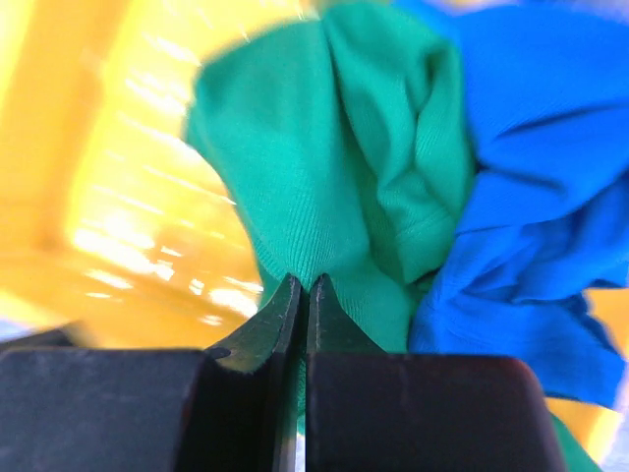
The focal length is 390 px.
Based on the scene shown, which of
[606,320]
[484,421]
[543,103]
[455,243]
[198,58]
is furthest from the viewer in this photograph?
[198,58]

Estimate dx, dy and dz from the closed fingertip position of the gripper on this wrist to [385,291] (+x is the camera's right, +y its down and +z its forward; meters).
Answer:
(0.036, 0.009, 0.038)

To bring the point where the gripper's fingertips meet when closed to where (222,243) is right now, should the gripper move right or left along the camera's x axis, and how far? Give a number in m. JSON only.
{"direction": "left", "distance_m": 0.061}

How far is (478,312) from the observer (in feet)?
0.626

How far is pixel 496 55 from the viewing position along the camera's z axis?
0.156 m

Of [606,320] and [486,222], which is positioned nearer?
[486,222]

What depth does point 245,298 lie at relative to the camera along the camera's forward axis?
0.258 m

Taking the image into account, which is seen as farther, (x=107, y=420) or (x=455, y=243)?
(x=455, y=243)

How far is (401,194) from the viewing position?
0.183 m

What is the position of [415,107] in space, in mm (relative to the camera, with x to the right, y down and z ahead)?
(39, -53, 163)

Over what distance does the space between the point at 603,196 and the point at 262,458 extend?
7.43 inches

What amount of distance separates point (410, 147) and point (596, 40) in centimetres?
8.7

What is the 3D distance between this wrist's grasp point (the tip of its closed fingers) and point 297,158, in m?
0.051

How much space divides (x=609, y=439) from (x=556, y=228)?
0.112 meters

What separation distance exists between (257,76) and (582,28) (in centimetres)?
14.5

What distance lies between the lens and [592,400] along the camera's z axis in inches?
7.27

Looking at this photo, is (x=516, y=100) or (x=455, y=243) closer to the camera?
(x=516, y=100)

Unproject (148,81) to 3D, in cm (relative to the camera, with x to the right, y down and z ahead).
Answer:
(-11.3, -10.0, 25.1)

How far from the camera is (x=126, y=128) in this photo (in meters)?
0.253

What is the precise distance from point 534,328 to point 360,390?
0.198 metres

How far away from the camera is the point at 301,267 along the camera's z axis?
0.140m

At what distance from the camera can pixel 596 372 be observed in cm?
18.5

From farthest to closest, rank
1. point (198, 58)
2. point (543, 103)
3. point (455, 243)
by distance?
point (198, 58) → point (455, 243) → point (543, 103)

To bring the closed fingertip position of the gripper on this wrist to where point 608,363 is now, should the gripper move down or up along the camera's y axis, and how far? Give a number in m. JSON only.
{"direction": "down", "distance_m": 0.044}

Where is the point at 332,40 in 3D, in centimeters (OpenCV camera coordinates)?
(0.5, -8.6, 17.1)

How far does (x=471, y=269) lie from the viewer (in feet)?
0.563

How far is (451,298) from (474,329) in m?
0.021
